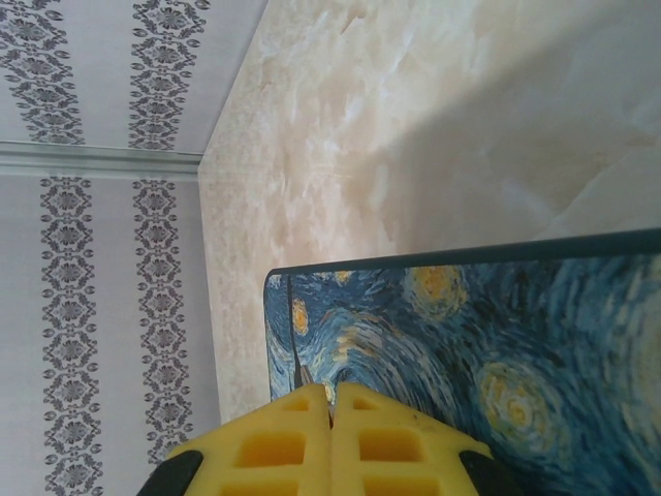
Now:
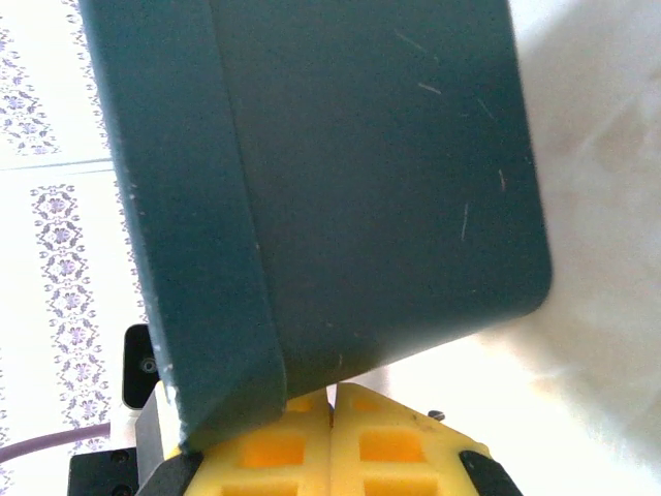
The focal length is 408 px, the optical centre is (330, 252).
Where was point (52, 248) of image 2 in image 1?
[57, 249]
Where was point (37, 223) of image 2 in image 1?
[44, 218]
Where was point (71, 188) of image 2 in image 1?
[87, 183]
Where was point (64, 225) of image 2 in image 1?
[74, 225]
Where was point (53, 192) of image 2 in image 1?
[66, 185]
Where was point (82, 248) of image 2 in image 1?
[89, 253]
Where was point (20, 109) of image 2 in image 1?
[51, 101]
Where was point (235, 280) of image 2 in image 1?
out of view
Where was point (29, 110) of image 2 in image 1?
[61, 104]
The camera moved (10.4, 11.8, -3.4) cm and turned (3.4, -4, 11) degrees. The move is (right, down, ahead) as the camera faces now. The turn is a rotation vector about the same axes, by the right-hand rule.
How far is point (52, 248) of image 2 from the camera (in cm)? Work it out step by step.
Match in image 1: (57, 249)
Lens distortion: small
With the camera's turn undone = (57, 249) rotated by (-3.4, 4, -11) degrees = (102, 320)
Shift in y = 320 − 248 = 72 px
Pixels from centre = 320 − 252 = 68 px
Depth = (focal length × move down − pixels from centre × move ahead) ÷ shift = (408 × 11.8 − 68 × (-3.4)) ÷ 72 = (4814.4 − (-231.2)) ÷ 72 = 5045.6 ÷ 72 = 70.1 cm
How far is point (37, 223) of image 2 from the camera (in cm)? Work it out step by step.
Match in image 1: (44, 218)
Lens distortion: small
With the camera's turn undone = (44, 218) rotated by (-3.4, 4, -11) degrees = (85, 293)
Shift in y = 293 − 223 = 70 px
Pixels from centre = 293 − 252 = 41 px
Depth = (focal length × move down − pixels from centre × move ahead) ÷ shift = (408 × 11.8 − 41 × (-3.4)) ÷ 70 = (4814.4 − (-139.4)) ÷ 70 = 4953.8 ÷ 70 = 70.8 cm
